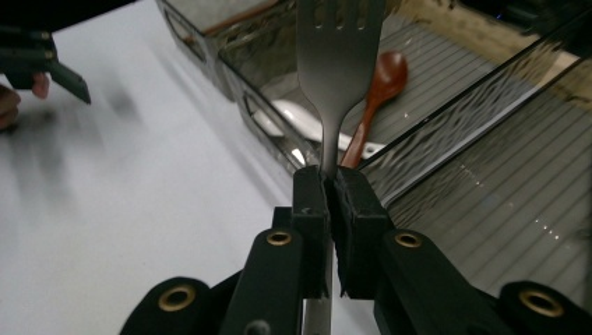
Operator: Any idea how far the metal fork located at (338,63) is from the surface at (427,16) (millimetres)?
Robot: 324 mm
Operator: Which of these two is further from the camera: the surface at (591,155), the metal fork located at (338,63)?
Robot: the surface at (591,155)
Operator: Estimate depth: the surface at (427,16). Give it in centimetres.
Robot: 35.0 cm
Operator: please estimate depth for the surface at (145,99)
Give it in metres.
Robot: 0.337 m
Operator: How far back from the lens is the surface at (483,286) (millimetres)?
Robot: 192 mm
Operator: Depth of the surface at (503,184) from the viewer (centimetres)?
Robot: 22.9 cm
